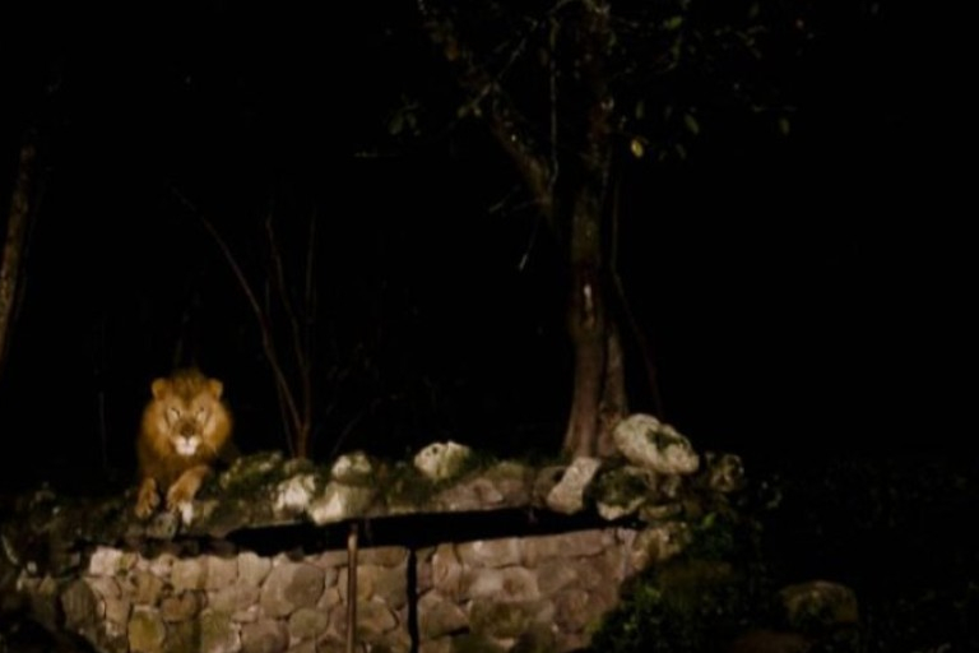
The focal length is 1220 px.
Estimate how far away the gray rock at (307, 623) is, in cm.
1026.6
